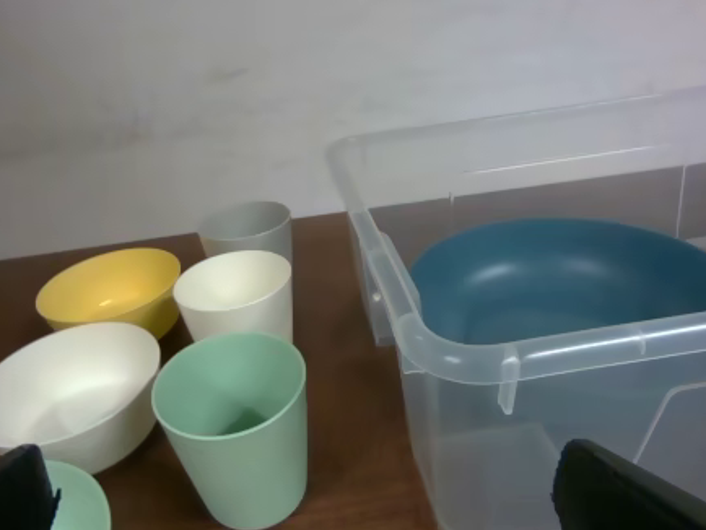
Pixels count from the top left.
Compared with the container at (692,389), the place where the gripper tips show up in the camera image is lower.
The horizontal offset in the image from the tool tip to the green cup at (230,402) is 0.045 m left.
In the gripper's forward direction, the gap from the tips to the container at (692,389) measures 0.083 m.
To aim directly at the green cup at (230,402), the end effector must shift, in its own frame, down.
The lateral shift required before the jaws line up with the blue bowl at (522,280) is 0.166 m right.
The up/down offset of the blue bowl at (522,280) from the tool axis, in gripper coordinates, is 0.107 m down.
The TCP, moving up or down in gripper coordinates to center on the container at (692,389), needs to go 0.045 m down.
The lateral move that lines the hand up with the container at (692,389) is 0.139 m right.
